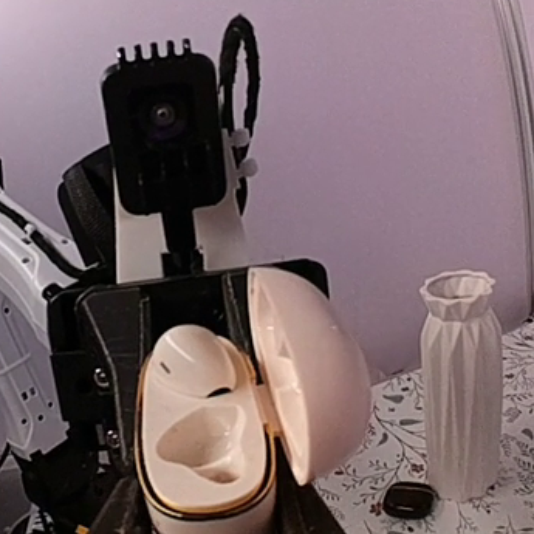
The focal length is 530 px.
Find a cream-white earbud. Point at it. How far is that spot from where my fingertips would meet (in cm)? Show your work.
Where the fingertips would meet: at (211, 494), depth ≈ 9.3 cm
Cream-white earbud: at (191, 358), depth ≈ 9.9 cm
Forward = object depth − fingertip depth = 9.9 − 9.3 = 0.6 cm
Right of the fingertips ≈ -0.4 cm
Down from the fingertips ≈ -2.7 cm
Straight-line distance = √(forward² + right² + down²) = √(0.6² + (-0.4)² + (-2.7)²) = 2.8 cm
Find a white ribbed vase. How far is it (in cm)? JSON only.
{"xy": [462, 332], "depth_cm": 41.7}
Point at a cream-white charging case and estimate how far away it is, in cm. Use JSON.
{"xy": [211, 421], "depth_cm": 8.9}
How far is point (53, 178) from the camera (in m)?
0.683
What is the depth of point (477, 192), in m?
0.753
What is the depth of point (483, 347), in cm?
41.3
